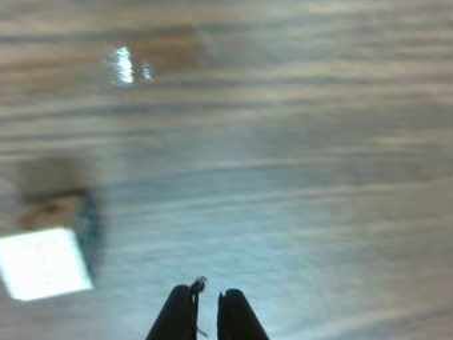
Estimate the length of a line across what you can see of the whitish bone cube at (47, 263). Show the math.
True size: about 3.8 cm
Endpoints: (37, 206), (54, 295)
Apparent size = sqrt((54 - 37)^2 + (295 - 206)^2) = 91 px
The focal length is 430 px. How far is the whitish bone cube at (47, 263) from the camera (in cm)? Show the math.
Depth = focal length * true size / apparent size = 430 * 3.8 / 91 = 18.0 cm
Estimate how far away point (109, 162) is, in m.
0.188
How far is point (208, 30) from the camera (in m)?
0.172
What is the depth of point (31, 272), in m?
0.169
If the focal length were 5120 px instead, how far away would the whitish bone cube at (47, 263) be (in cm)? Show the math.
Depth = focal length * true size / apparent size = 5120 * 3.8 / 91 = 213.8 cm
